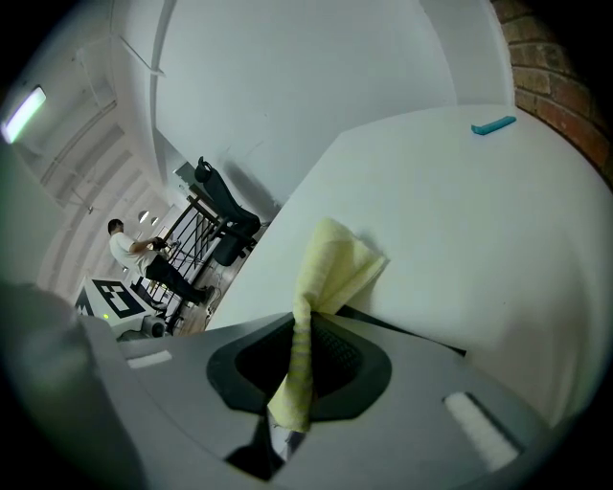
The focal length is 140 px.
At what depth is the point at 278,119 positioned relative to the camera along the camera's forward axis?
659 millimetres

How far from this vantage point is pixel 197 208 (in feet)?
9.17

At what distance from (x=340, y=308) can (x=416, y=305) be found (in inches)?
2.32

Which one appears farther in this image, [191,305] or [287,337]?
[191,305]

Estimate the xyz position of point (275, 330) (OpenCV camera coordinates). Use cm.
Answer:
(-1.8, 5.2, 7.6)

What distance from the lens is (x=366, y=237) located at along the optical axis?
141 millimetres

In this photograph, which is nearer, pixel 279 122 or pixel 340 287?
pixel 340 287

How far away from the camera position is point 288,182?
108.0cm

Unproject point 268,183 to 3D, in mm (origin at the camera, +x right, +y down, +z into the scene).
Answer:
(-327, -521, 1205)

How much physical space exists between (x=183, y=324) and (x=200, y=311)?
0.69m

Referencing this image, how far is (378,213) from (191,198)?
4.04 m

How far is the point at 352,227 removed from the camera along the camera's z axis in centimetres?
16.0

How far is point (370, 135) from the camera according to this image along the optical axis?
30.8 centimetres

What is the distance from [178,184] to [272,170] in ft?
11.49

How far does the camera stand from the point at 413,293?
8.8cm

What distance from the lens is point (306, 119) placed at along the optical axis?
0.60 metres

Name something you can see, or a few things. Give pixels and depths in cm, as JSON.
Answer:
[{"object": "pale yellow cloth", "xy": [324, 278], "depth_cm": 11.0}]

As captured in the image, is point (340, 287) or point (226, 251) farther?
point (226, 251)
